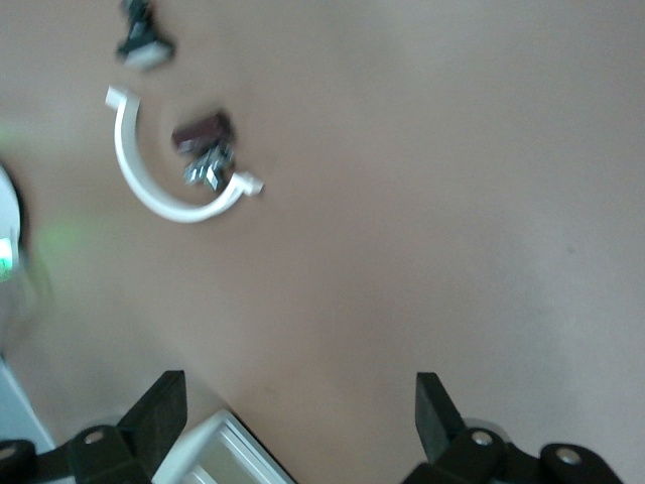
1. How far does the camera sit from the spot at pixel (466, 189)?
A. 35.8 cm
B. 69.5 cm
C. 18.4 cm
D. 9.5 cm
A. 35.8 cm
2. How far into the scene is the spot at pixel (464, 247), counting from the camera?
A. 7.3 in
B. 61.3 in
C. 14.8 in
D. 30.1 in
C. 14.8 in
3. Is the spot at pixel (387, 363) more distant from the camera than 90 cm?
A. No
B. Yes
A. No
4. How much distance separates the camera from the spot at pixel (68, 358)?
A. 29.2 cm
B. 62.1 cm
B. 62.1 cm
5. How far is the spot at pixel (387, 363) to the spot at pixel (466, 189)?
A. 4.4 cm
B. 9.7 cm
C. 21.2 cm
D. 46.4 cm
C. 21.2 cm
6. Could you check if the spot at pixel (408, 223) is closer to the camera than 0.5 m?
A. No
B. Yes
B. Yes
